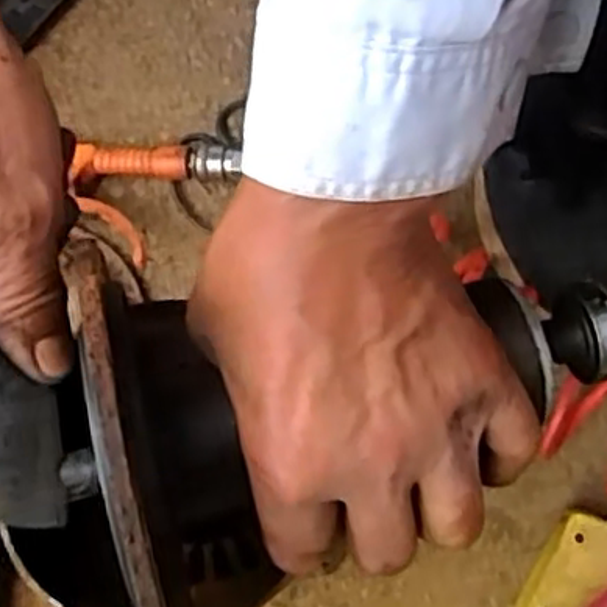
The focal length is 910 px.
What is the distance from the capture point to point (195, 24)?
582 mm

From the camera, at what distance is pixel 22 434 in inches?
12.03

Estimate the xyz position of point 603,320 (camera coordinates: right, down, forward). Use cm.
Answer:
(10.9, 0.6, 32.3)

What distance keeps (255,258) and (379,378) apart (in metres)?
0.05

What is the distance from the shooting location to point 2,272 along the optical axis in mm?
289

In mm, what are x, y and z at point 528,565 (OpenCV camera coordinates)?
(124, 143, 505)

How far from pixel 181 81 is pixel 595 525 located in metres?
0.36

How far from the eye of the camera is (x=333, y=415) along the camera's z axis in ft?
0.88

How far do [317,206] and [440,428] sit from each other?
7.8 centimetres

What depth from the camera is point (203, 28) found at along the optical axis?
1.905 feet

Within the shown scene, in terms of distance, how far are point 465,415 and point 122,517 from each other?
0.10 meters

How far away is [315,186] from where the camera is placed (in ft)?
0.83

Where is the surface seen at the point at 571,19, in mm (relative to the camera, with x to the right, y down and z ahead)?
(95, -100, 306)

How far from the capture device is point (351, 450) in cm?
26.9

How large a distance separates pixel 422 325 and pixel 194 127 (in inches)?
13.08

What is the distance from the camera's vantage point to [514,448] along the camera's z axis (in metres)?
0.30

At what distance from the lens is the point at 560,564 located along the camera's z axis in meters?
0.48
